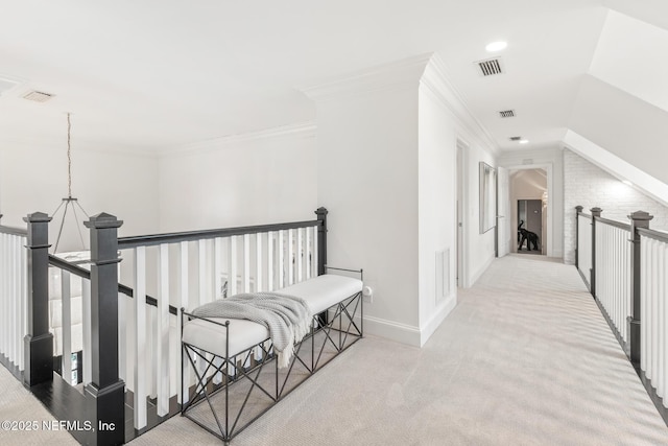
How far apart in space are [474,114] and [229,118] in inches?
127

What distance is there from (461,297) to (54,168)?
21.9ft

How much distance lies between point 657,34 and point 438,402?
2647 mm

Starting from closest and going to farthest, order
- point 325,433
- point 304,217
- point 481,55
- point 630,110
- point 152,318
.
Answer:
point 325,433 < point 152,318 < point 481,55 < point 630,110 < point 304,217

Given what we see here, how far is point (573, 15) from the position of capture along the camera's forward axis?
206cm

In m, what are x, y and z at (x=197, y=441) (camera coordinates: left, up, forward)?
(0.68, -1.10, 1.66)

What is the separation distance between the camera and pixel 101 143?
5832 millimetres

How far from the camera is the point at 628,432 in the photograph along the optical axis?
169cm

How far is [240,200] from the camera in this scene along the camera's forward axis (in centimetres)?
571

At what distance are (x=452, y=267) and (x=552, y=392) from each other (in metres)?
1.75

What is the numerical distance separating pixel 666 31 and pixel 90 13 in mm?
3442

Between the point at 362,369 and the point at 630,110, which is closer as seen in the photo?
the point at 362,369

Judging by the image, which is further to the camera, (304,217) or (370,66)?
(304,217)

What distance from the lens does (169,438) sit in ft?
5.52

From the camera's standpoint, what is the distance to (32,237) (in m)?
2.07

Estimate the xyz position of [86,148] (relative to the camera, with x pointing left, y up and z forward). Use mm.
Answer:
(4359, 1303, 5805)

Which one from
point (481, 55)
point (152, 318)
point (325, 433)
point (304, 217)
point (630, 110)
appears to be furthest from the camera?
point (304, 217)

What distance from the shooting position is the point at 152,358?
6.54ft

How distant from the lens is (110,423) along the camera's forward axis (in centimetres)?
158

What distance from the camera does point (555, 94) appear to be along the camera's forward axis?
3.55 meters

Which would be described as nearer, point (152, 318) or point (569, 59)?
point (152, 318)

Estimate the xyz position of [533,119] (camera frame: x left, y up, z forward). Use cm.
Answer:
(-277, 143, 458)

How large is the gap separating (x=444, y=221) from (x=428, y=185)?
25.7 inches
